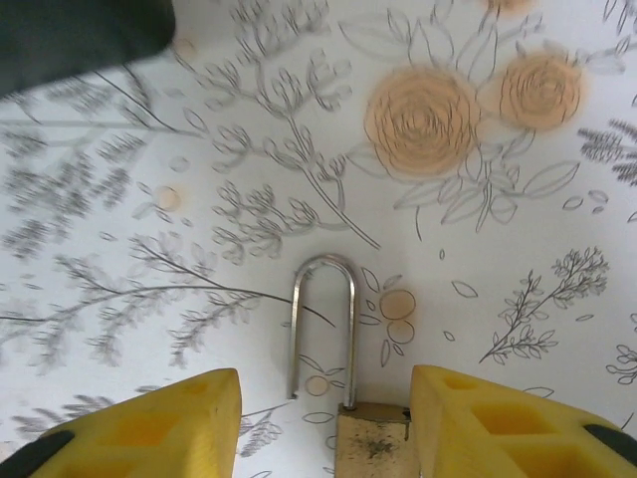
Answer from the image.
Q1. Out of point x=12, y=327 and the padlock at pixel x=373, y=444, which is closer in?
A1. The padlock at pixel x=373, y=444 is nearer the lens.

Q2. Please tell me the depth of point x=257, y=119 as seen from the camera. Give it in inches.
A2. Maybe 5.5 in.

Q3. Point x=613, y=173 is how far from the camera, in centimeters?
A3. Depth: 13.2 cm.

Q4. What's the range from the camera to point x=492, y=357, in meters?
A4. I'd estimate 0.138 m.

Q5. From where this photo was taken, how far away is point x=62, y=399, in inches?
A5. Close to 6.0 in.

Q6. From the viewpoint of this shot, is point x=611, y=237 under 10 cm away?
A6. no

